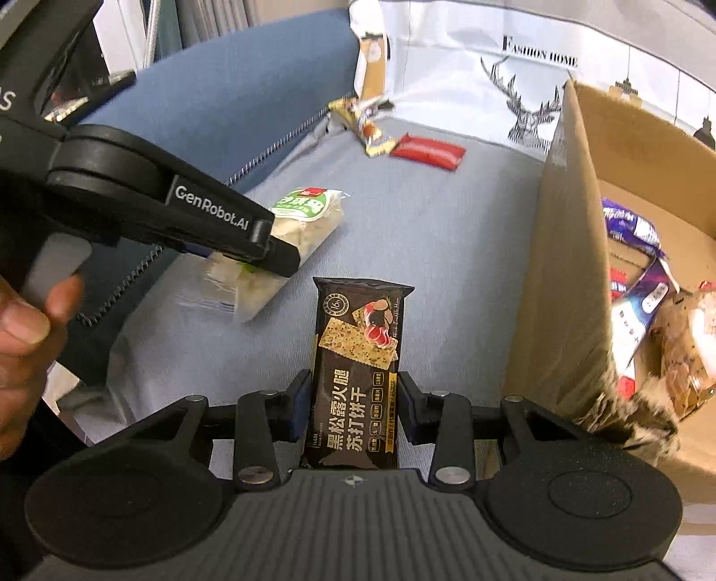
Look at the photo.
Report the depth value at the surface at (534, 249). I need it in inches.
9.9
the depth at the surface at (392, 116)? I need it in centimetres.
44.1
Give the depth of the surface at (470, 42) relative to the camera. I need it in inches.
15.9
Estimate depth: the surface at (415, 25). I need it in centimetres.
41.9
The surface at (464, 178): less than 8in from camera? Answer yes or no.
no
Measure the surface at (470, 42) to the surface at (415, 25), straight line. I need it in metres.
0.100
